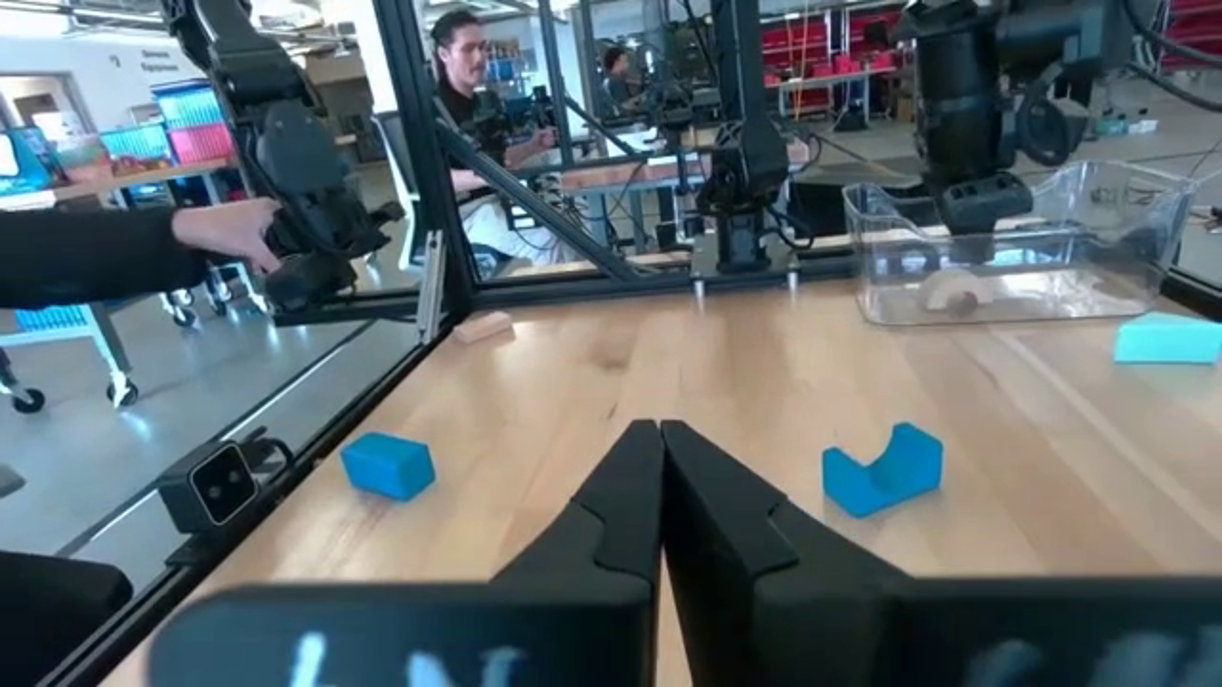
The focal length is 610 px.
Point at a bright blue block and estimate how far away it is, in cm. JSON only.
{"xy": [1159, 336], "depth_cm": 44.1}
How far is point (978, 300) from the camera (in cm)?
55.6
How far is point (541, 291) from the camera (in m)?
0.812
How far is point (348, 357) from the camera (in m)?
3.037
